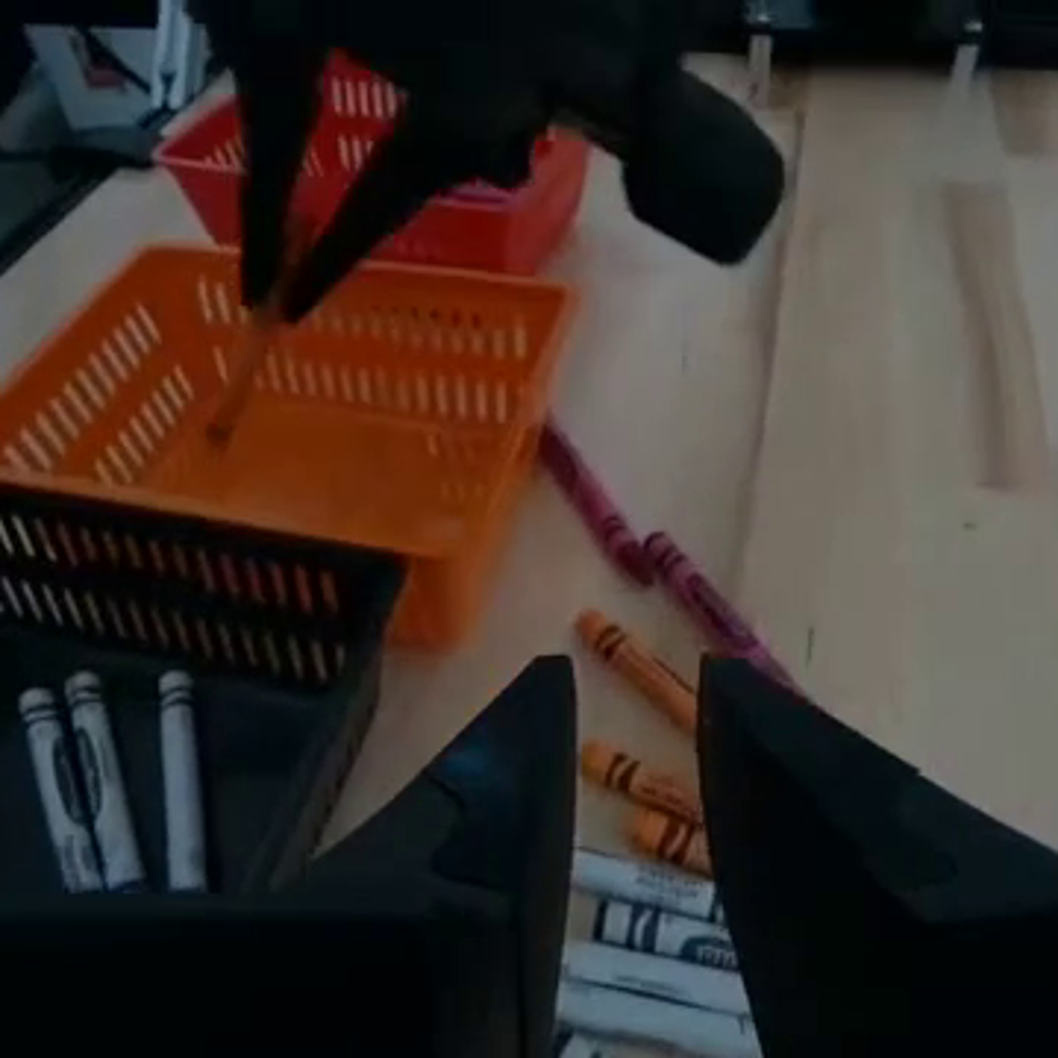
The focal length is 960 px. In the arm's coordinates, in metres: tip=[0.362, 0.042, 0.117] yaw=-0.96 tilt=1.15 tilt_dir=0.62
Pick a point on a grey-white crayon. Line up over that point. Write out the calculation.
Grey-white crayon: pixel (101, 765)
Spot straight below the gripper: (612, 1051)
Offset right in the image ≈ -0.125 m
Offset up in the image ≈ 0.063 m
Image right, in the arm's axes = (cos(yaw), sin(yaw)) = (cos(-0.96), sin(-0.96)) = (0.574, -0.819)
Image up, in the arm's axes = (-sin(yaw), cos(yaw)) = (0.819, 0.574)
Move = offset right × image right + offset up × image up = -0.125 × (0.574, -0.819) + 0.063 × (0.819, 0.574) = (-0.020, 0.139) m
New position = tip + move = (0.362, 0.042) + (-0.020, 0.139) = (0.342, 0.181) m
Length of the move = √((-0.020)² + 0.139²) = 0.140 m
Lined up before moving (within 0.02 m)? 0.140 ≥ 0.02, so no
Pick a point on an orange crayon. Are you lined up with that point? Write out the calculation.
Orange crayon: pixel (662, 836)
Spot straight below the gripper: (612, 1051)
Offset right in the image ≈ 0.013 m
Offset up in the image ≈ 0.045 m
Image right, in the arm's axes = (cos(yaw), sin(yaw)) = (cos(-0.96), sin(-0.96)) = (0.574, -0.819)
Image up, in the arm's axes = (-sin(yaw), cos(yaw)) = (0.819, 0.574)
Move = offset right × image right + offset up × image up = 0.013 × (0.574, -0.819) + 0.045 × (0.819, 0.574) = (0.044, 0.015) m
New position = tip + move = (0.362, 0.042) + (0.044, 0.015) = (0.406, 0.057) m
Length of the move = √(0.044² + 0.015²) = 0.046 m
Lined up (within 0.02 m)? 0.046 ≥ 0.02, so no
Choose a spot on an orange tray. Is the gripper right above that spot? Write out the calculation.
Orange tray: pixel (374, 456)
Spot straight below the gripper: (612, 1051)
Offset right in the image ≈ -0.072 m
Offset up in the image ≈ 0.183 m
Image right, in the arm's axes = (cos(yaw), sin(yaw)) = (cos(-0.96), sin(-0.96)) = (0.574, -0.819)
Image up, in the arm's axes = (-sin(yaw), cos(yaw)) = (0.819, 0.574)
Move = offset right × image right + offset up × image up = -0.072 × (0.574, -0.819) + 0.183 × (0.819, 0.574) = (0.109, 0.164) m
New position = tip + move = (0.362, 0.042) + (0.109, 0.164) = (0.471, 0.206) m
Length of the move = √(0.109² + 0.164²) = 0.197 m
Lined up (within 0.02 m)? 0.197 ≥ 0.02, so no
